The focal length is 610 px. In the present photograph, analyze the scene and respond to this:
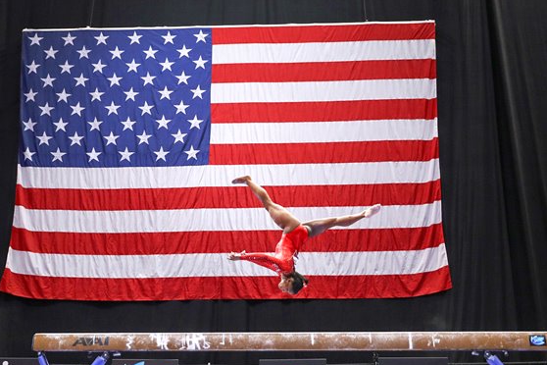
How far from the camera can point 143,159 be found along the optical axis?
839 centimetres

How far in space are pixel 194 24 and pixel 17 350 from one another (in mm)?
5108

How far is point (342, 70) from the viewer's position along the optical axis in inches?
332

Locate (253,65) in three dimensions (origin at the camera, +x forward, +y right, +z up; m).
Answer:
(8.49, -0.28, 1.63)

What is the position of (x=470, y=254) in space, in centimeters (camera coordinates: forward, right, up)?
(805, 260, -95)

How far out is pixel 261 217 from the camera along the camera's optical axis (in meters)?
8.12

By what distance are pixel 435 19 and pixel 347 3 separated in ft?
4.20

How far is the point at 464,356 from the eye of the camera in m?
7.77

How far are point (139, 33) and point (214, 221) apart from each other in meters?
2.92

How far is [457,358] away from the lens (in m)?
7.77

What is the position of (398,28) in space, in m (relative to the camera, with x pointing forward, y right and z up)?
(8.48, 1.74, 2.14)

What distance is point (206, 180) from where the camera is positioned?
823 centimetres

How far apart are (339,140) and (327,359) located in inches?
113

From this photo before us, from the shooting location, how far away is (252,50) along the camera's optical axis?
8.53 meters

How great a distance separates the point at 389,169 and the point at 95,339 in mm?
4448

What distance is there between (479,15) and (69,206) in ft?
20.8

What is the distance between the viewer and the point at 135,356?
7.92m

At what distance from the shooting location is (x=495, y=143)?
329 inches
